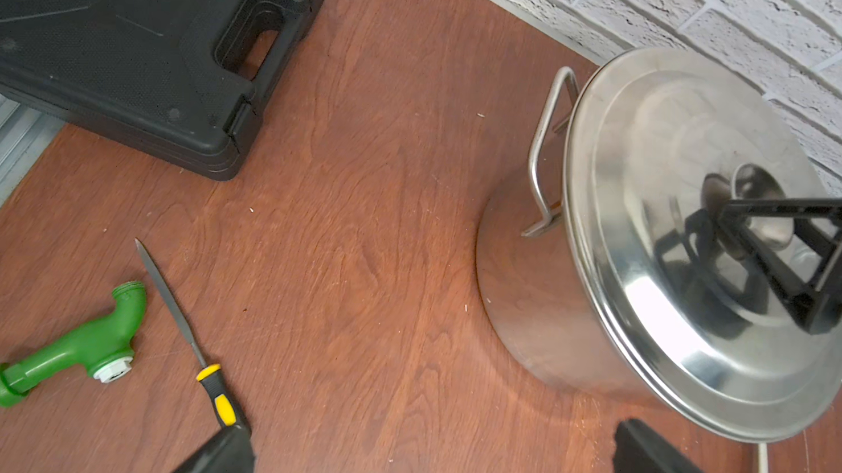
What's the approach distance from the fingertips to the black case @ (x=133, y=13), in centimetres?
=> Roughly 25.0 centimetres
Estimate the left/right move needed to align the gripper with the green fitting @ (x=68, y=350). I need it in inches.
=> Left 9.6 inches
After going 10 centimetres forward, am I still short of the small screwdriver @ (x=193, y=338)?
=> Yes
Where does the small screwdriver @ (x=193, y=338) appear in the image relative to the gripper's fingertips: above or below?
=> Above
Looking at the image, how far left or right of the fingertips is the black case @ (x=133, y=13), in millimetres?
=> Left 220 millimetres
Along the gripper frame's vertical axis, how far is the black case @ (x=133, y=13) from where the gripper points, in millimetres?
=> Up 86 millimetres
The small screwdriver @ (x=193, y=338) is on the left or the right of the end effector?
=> Left
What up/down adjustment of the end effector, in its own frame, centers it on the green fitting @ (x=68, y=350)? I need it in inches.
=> Down 4.0 inches
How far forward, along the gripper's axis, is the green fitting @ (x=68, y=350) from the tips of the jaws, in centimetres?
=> Roughly 12.7 centimetres
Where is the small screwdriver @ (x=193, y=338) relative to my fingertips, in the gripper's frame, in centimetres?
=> Left 18.4 centimetres, down 12.1 centimetres, forward 15.9 centimetres
